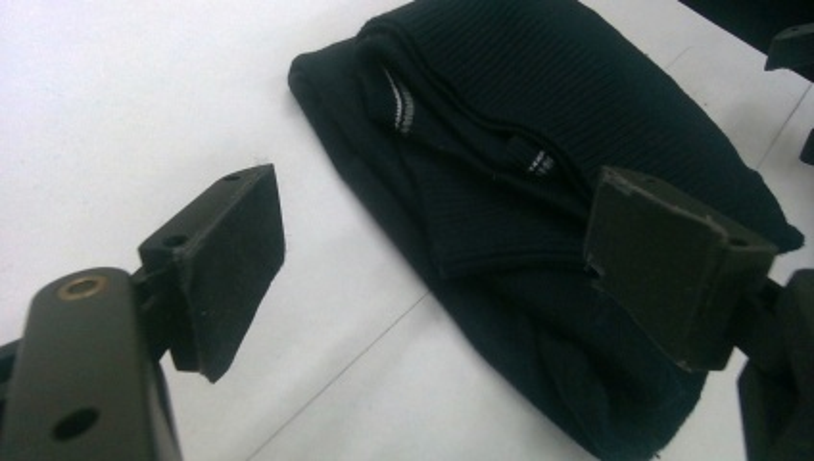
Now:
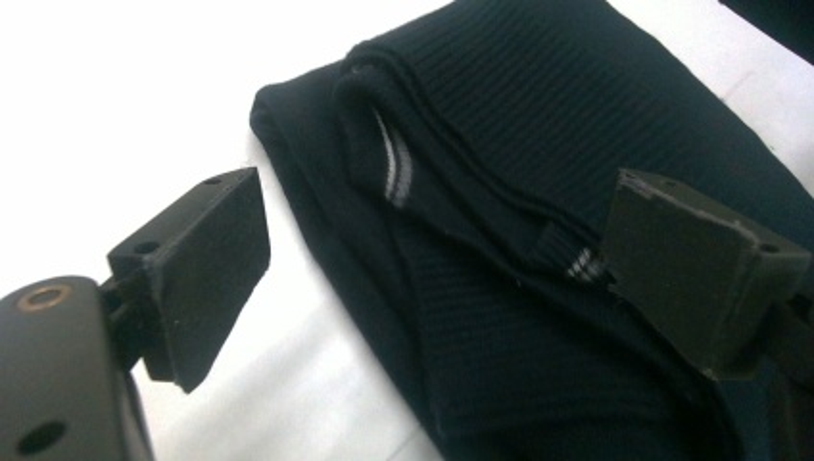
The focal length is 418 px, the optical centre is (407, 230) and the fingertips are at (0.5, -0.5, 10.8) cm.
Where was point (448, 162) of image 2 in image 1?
[440, 101]
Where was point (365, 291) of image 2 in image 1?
[382, 195]
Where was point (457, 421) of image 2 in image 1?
[455, 267]
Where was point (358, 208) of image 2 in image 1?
[374, 135]
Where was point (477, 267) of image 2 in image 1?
[464, 173]
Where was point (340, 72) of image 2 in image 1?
[358, 39]
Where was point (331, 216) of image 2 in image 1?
[355, 143]
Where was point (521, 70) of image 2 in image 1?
[493, 35]
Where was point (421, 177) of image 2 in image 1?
[420, 112]
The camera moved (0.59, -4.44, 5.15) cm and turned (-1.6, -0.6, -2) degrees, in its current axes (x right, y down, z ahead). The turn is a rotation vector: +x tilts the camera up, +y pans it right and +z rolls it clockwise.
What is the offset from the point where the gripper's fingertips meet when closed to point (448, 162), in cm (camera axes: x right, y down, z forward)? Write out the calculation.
Same point in image 1: (440, 101)
Lens distortion: small
With the camera's turn undone = (440, 101) rotated by (1.6, 0.6, 2) degrees = (449, 89)
Shift in y = 89 − 162 = -73 px
Pixels from centre = 89 − 230 = -141 px
Depth = (focal length × move down − pixels from centre × move ahead) ÷ shift = (418 × (-4.44) − (-141) × 5.15) ÷ (-73) = (-1855.92 − (-726.15)) ÷ (-73) = -1129.77 ÷ (-73) = 15.5 cm
Right of the camera = (x − centre x) × depth ÷ focal length = (448 − 407) × 15.5 ÷ 418 = 1.5 cm
Down from the camera = (y − centre y) × depth ÷ focal length = (162 − 230) × 15.5 ÷ 418 = -2.5 cm
Offset = (right, down, depth) − fingertips = (1.5, -2.5, 15.5) − (0.5, -0.5, 10.8) = (1.0, -2.0, 4.7) cm
If I closed now, would that point be between the fingertips? no
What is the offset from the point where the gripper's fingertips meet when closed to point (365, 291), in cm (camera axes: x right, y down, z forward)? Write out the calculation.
Same point in image 1: (382, 195)
Lens distortion: small
With the camera's turn undone = (382, 195) rotated by (1.6, 0.6, 2) degrees = (388, 182)
Shift in y = 182 − 291 = -109 px
Pixels from centre = 182 − 230 = -48 px
Depth = (focal length × move down − pixels from centre × move ahead) ÷ shift = (418 × (-4.44) − (-48) × 5.15) ÷ (-109) = (-1855.92 − (-247.2)) ÷ (-109) = -1608.72 ÷ (-109) = 14.8 cm
Right of the camera = (x − centre x) × depth ÷ focal length = (365 − 407) × 14.8 ÷ 418 = -1.5 cm
Down from the camera = (y − centre y) × depth ÷ focal length = (291 − 230) × 14.8 ÷ 418 = 2.2 cm
Offset = (right, down, depth) − fingertips = (-1.5, 2.2, 14.8) − (0.5, -0.5, 10.8) = (-2.0, 2.7, 4.0) cm
If I closed now, would that point be between the fingertips? no
